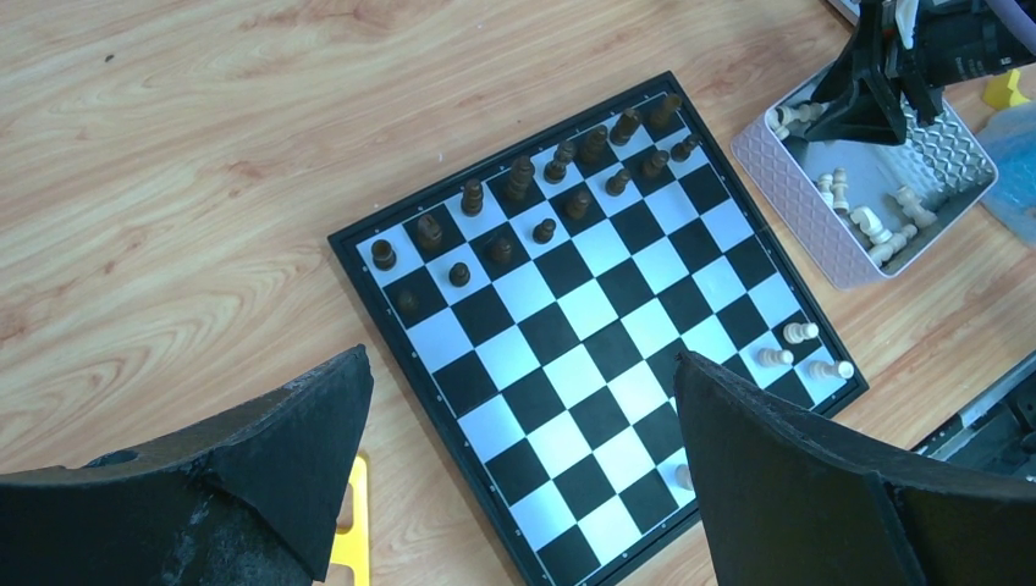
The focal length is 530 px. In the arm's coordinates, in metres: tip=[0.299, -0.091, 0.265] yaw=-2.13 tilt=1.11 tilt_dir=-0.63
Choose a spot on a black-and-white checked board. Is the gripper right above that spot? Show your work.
Black-and-white checked board: at (538, 348)
Spot straight below the gripper: (475, 391)
Gap right in the image ≈ 0.044 m
Gap up in the image ≈ 0.031 m
Image right, in the arm's axes = (cos(yaw), sin(yaw)) = (cos(-2.13), sin(-2.13)) = (-0.531, -0.848)
Image up, in the arm's axes = (-sin(yaw), cos(yaw)) = (0.848, -0.531)
Move = gap right × image right + gap up × image up = 0.044 × (-0.531, -0.848) + 0.031 × (0.848, -0.531) = (0.003, -0.054) m
Goal = tip + move = (0.299, -0.091) + (0.003, -0.054) = (0.302, -0.145) m
Distance to move = √(0.003² + (-0.054)²) = 0.054 m
Lined up (within 0.02 m)? 0.054 ≥ 0.02, so no
